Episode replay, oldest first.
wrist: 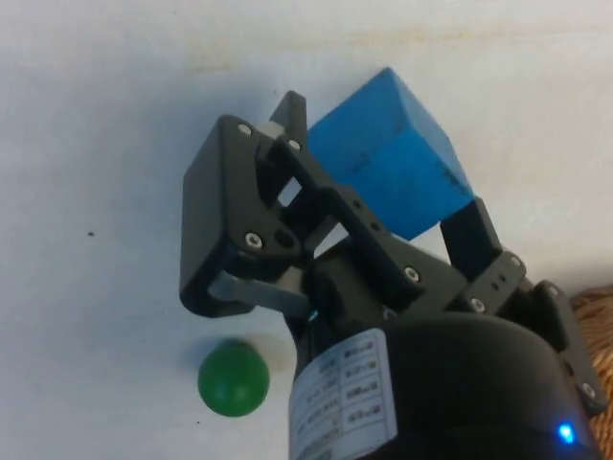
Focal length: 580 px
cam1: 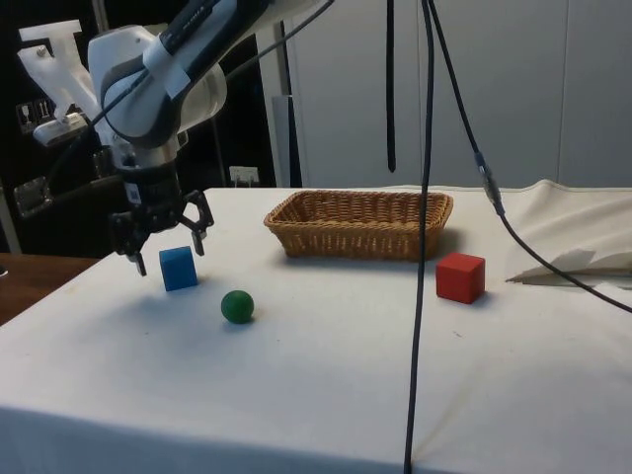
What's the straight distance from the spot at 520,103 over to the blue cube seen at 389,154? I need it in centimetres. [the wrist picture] 8.9
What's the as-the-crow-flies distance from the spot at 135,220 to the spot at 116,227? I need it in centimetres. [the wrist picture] 1.1
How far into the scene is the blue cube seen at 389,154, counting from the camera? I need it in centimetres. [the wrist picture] 22.1
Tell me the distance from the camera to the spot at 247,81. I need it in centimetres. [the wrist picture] 25.3
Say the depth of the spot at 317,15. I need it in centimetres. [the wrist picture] 23.7
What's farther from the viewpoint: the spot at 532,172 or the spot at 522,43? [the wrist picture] spot at 532,172
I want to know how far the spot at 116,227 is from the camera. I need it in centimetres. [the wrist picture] 30.1
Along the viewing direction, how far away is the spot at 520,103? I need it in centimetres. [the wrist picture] 27.0
